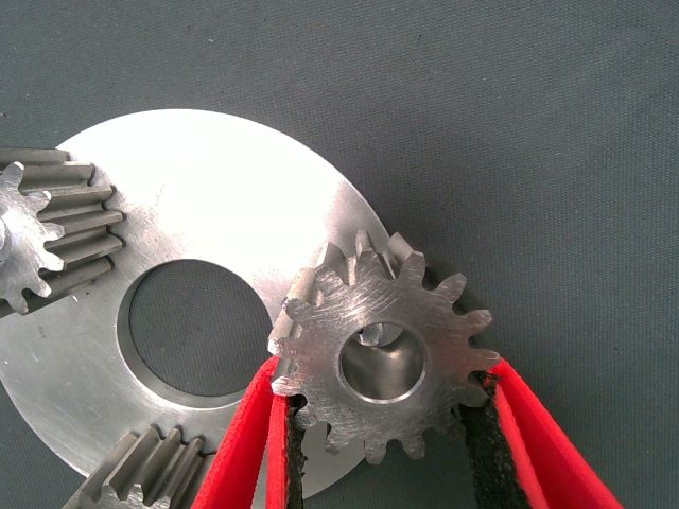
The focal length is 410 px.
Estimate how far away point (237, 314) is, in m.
0.130
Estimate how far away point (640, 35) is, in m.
0.113
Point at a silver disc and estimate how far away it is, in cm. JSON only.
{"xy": [218, 188], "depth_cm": 11.6}
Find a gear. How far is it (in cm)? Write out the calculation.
Position in the image: (395, 389)
Edge pixels: (300, 273), (457, 424)
Size in the image = √((457 - 300)² + (424 - 273)²) = 218 px
Real size ≈ 4.2 cm
Distance = focal length × real size / size in the image = 410 × 4.2 / 218 = 7.9 cm
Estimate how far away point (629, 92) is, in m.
0.116
